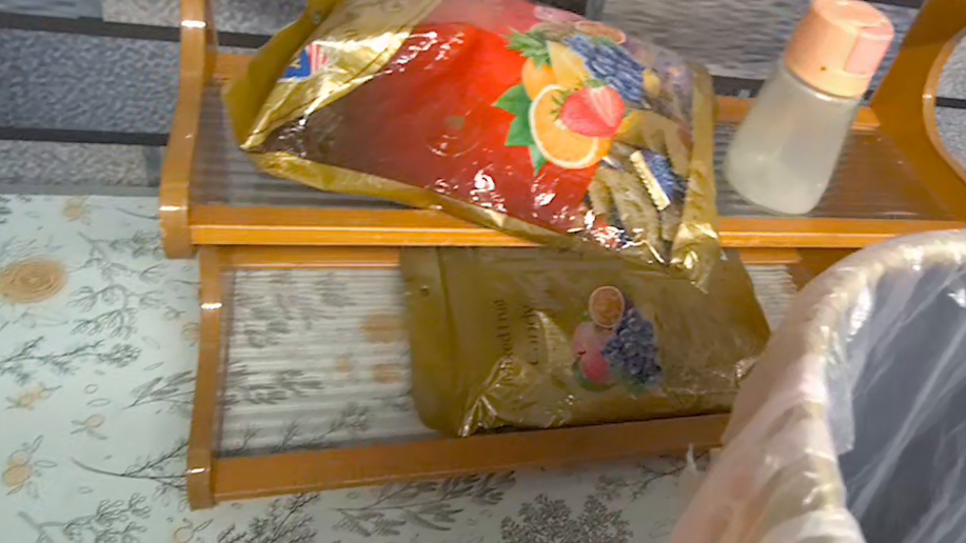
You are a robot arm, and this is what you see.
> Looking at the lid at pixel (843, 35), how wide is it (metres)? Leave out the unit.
0.047
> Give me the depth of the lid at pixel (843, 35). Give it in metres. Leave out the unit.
0.375
